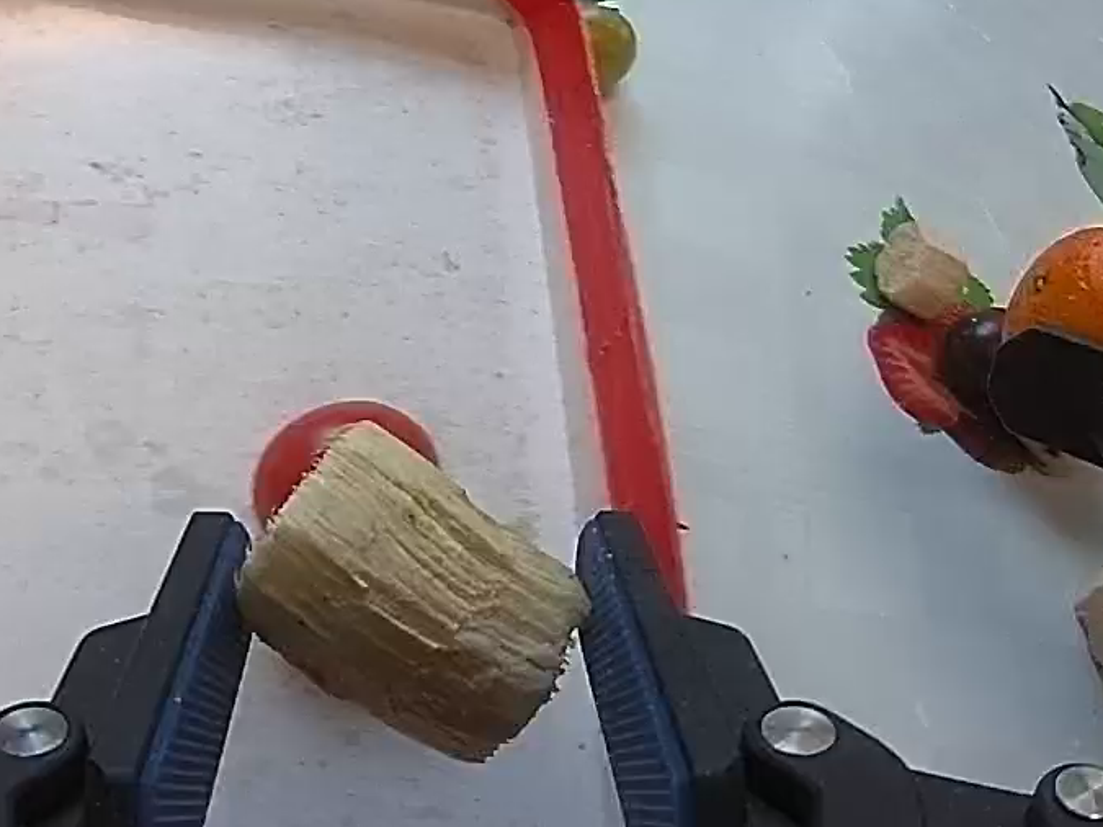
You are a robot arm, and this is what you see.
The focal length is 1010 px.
In reality, the beige cylindrical chunk at [383, 582] is 3.6 cm wide.
In camera coordinates, the beige cylindrical chunk at [383, 582] has a depth of 10.5 cm.
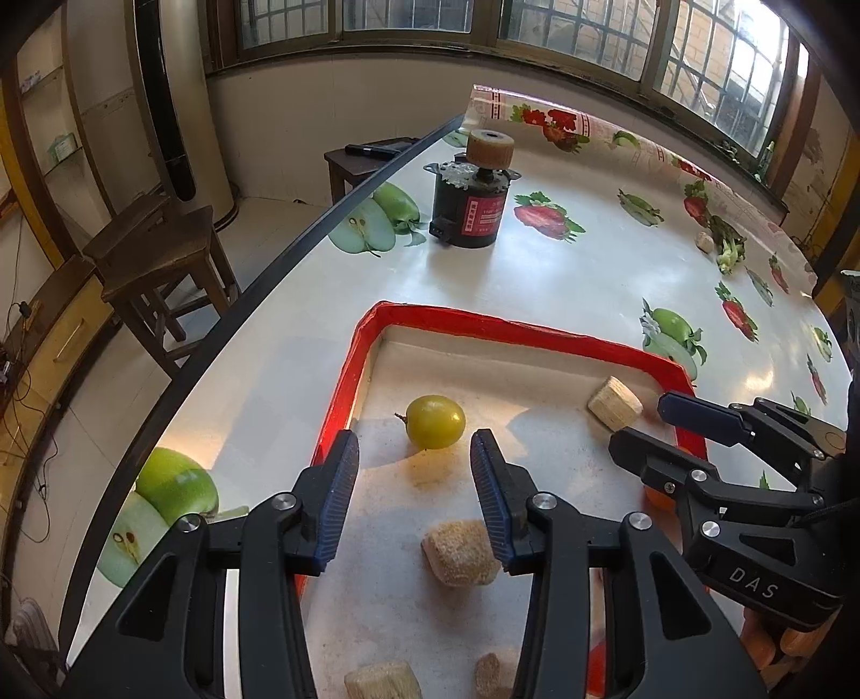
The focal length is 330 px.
In reality, the yellow-green fruit at [434, 421] is 2.7 cm wide.
In camera coordinates, the brown cap at [488, 149] has a depth of 19.2 cm.
